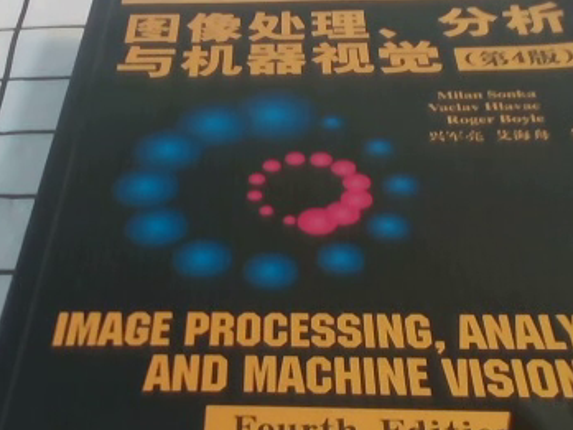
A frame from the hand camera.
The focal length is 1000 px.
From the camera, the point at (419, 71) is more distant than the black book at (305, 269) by 81 millimetres.
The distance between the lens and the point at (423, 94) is 350 millimetres.
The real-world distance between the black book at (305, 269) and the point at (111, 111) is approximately 107 millimetres.
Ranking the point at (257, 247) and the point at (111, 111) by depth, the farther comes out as the point at (111, 111).
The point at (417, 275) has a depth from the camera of 277 millimetres.
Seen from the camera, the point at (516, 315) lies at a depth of 264 millimetres.
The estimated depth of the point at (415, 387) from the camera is 244 millimetres.
